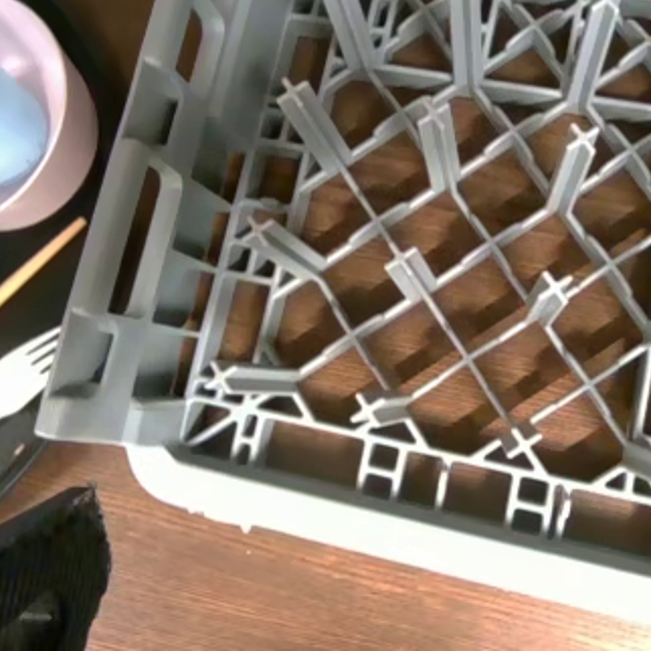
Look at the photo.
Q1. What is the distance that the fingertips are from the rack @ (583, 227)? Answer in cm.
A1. About 24.6 centimeters

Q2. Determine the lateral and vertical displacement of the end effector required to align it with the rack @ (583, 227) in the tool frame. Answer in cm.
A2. Right by 8.0 centimeters, down by 3.5 centimeters

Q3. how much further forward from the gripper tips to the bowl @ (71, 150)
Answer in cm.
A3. About 25.6 centimeters

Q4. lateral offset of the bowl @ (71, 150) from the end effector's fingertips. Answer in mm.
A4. Left by 175 millimeters

